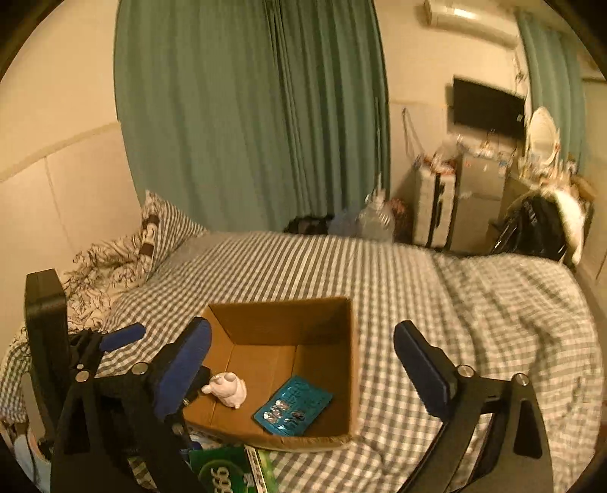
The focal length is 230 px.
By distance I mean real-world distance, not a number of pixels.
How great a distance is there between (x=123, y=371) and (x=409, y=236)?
1.937 m

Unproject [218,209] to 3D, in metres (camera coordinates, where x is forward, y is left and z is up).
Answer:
(1.274, 0.489, 0.261)

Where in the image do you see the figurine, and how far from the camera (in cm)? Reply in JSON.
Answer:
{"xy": [228, 391], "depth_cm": 27.4}

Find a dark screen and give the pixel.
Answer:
[488,108]

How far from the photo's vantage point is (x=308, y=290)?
479 mm

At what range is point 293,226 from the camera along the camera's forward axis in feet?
7.263

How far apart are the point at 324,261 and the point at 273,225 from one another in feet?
4.713

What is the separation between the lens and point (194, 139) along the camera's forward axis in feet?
3.285

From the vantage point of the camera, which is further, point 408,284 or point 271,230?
point 271,230

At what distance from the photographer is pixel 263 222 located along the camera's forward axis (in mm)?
1775

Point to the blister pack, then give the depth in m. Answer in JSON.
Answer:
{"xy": [294, 410], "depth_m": 0.273}

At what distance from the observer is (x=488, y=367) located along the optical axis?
25.0 centimetres

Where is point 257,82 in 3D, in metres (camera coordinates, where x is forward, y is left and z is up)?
(1.408, 0.355, 1.319)

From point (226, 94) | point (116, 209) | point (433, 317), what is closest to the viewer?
point (433, 317)

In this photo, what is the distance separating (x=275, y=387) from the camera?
0.317m

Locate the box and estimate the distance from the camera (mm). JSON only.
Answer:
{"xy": [285, 315], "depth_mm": 335}

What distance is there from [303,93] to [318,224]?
1.272m

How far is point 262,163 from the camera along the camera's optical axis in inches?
65.77

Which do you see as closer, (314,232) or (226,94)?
(226,94)

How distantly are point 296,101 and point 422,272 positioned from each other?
2.019 meters

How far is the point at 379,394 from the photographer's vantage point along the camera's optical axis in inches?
11.09
